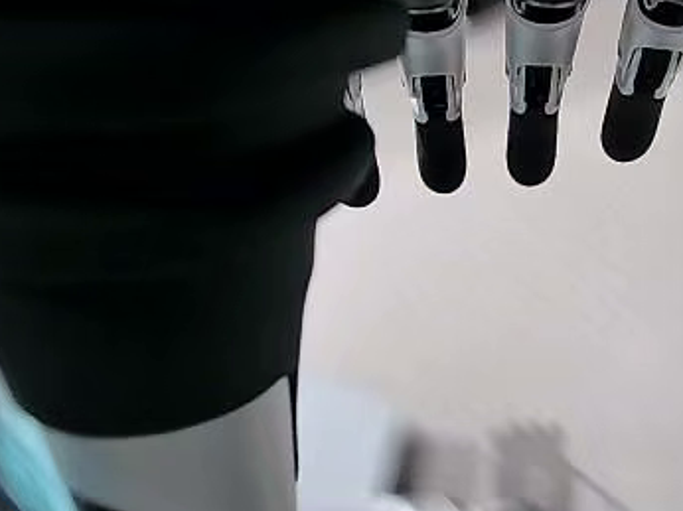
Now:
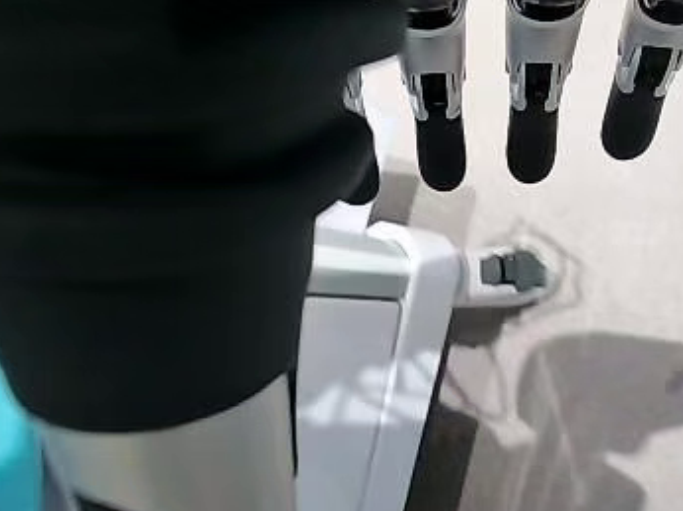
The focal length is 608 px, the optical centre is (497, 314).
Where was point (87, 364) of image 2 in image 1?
on the gripper
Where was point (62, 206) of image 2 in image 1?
on the gripper
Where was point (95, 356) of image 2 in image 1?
on the gripper
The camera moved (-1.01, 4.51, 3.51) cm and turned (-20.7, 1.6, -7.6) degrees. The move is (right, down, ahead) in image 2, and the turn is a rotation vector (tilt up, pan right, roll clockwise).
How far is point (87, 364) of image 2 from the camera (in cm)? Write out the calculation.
Match in image 1: it moves with the camera, so can't triangulate
Estimated depth ≈ 5.2 cm
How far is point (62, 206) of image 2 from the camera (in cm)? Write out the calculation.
Match in image 1: it moves with the camera, so can't triangulate
Estimated depth ≈ 4.5 cm
